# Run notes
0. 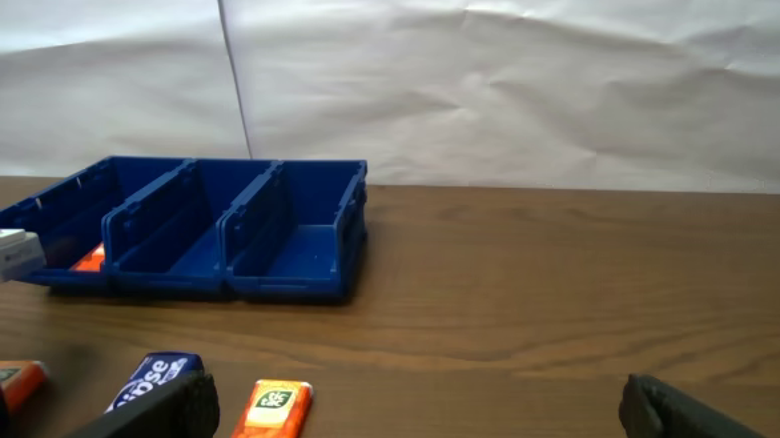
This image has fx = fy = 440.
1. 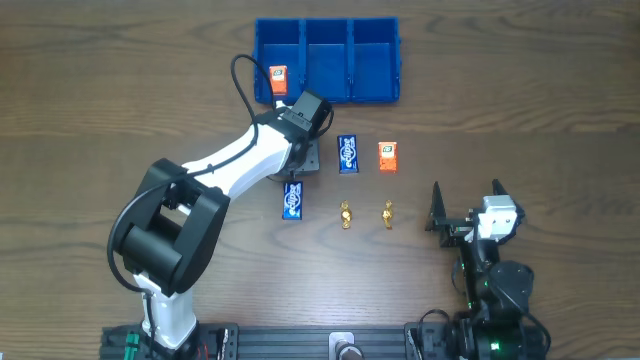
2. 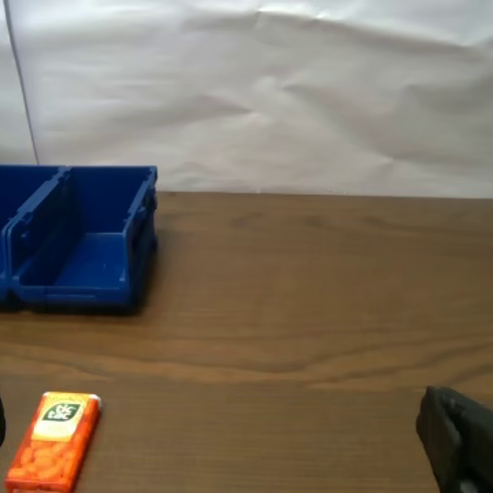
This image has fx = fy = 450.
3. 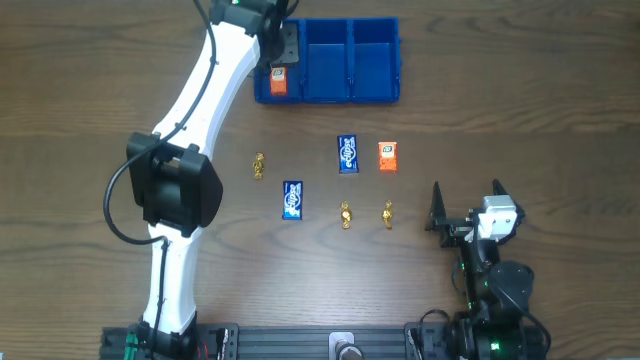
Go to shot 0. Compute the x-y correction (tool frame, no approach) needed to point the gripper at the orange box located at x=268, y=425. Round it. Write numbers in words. Ten centimetres left and fifteen centimetres down.
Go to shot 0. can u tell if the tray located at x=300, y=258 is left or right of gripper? Left.
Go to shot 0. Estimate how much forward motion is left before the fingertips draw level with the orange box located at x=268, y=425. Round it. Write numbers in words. Ten centimetres.
